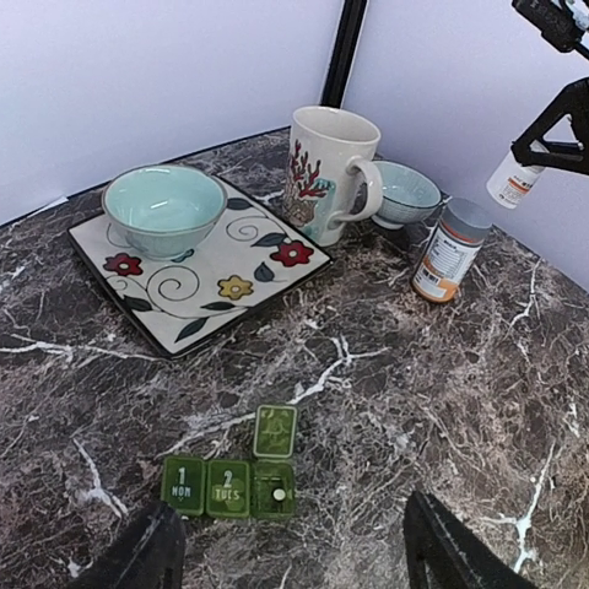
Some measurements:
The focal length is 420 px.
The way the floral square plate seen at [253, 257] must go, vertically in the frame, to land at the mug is up.
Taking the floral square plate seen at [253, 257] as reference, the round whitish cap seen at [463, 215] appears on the right side in the photo.
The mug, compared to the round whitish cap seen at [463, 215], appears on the left side in the image.
